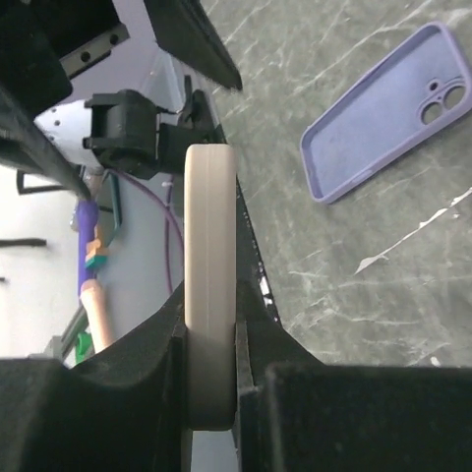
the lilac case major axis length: 15.3 cm
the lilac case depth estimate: 30.7 cm
